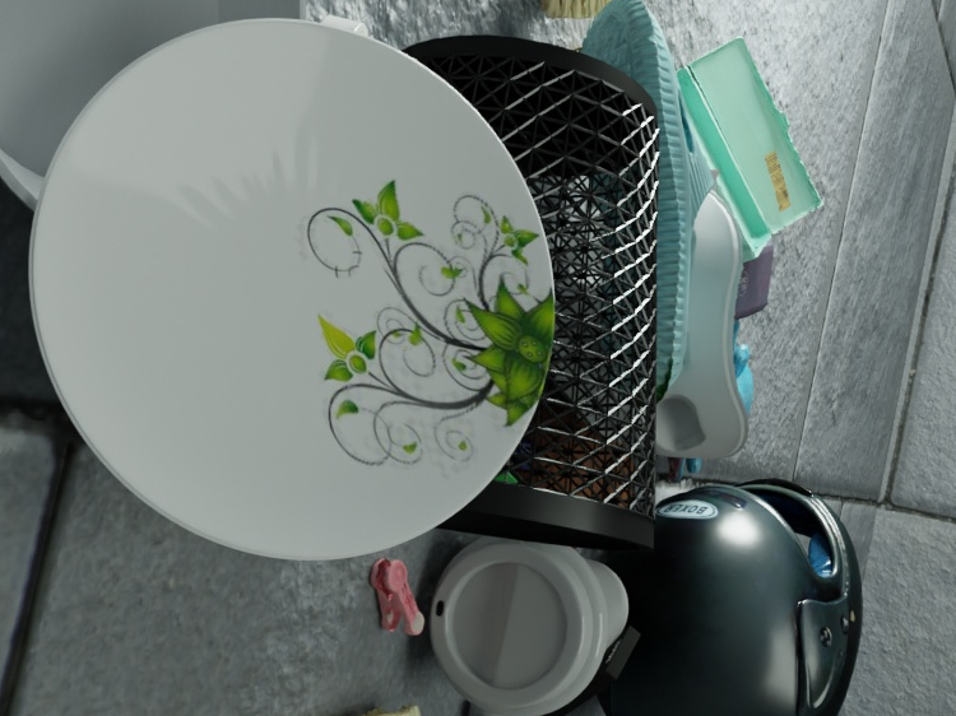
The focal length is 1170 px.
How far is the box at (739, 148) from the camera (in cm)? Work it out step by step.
Edges: (711, 51), (784, 229)
Real span parallel to the image plane: about 18.3 cm
Apparent span = sqrt((784 - 711)^2 + (229 - 51)^2) = 192 px
Distance = focal length * real span / apparent span = 1170 * 18.3 / 192 = 111.5 cm
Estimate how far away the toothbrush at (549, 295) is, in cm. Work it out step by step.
Edges: (544, 238), (523, 462)
Real span parallel to the image plane: about 17.5 cm
Apparent span = sqrt((544 - 523)^2 + (462 - 238)^2) = 225 px
Distance = focal length * real span / apparent span = 1170 * 17.5 / 225 = 91.0 cm
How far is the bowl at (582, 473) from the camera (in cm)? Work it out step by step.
Edges: (537, 415), (649, 544)
Real span parallel to the image plane: about 14.6 cm
Apparent span = sqrt((649 - 537)^2 + (544 - 415)^2) = 171 px
Distance = focal length * real span / apparent span = 1170 * 14.6 / 171 = 99.9 cm
